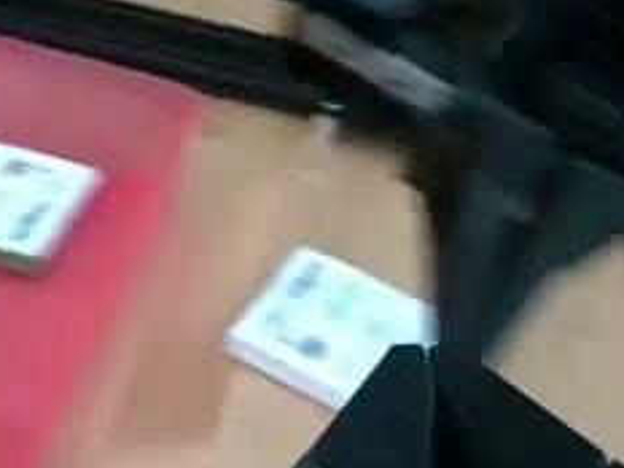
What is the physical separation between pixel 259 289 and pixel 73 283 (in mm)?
101

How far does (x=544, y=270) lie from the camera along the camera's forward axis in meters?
0.26

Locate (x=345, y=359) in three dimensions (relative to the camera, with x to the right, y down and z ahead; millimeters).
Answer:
(17, 63, 440)

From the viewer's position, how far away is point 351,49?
284 millimetres

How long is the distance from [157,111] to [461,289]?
30.3 centimetres

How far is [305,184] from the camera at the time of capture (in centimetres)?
57.2

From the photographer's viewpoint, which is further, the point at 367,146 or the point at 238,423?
the point at 367,146

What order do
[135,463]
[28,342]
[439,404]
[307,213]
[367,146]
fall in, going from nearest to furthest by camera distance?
[439,404] → [135,463] → [28,342] → [307,213] → [367,146]

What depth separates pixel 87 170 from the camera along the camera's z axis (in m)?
0.51

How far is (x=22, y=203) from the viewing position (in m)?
0.48

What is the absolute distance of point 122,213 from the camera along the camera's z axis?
0.51 metres

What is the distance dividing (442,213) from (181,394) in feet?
0.65

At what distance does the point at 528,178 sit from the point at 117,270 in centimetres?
27.4

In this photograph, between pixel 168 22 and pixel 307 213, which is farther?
pixel 168 22

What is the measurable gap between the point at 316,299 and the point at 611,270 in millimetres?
219

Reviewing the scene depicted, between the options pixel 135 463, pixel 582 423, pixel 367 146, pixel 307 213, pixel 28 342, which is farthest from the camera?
pixel 367 146

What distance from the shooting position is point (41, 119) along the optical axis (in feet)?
1.73

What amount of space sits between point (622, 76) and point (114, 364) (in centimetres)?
27.4

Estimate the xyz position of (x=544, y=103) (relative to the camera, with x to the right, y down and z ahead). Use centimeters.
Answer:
(7.3, -4.1, 27.2)

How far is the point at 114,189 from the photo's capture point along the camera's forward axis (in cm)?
52.3

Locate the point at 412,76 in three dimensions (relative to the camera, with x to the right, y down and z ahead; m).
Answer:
(0.032, -0.050, 0.280)

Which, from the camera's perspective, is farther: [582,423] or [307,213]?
[307,213]

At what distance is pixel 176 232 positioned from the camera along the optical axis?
512 mm
